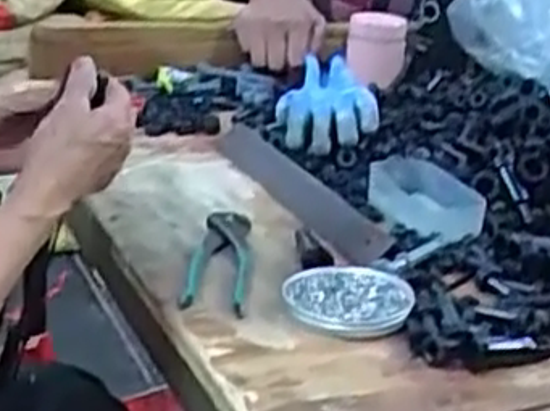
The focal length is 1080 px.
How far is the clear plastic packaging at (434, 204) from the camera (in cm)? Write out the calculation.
Edge pixels: (369, 169), (483, 226)
Actual size across the view: about 10.9 cm
Size in the image = sqrt((483 - 369)^2 + (226 - 169)^2) = 127 px
Depth = focal length * actual size / size in the image = 1080 * 10.9 / 127 = 92.7 cm
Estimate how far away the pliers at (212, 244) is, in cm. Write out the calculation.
Edge pixels: (250, 220), (235, 314)
Actual size across the view: about 7.1 cm
Size in the image = sqrt((250 - 235)^2 + (314 - 220)^2) = 95 px
Depth = focal length * actual size / size in the image = 1080 * 7.1 / 95 = 80.7 cm
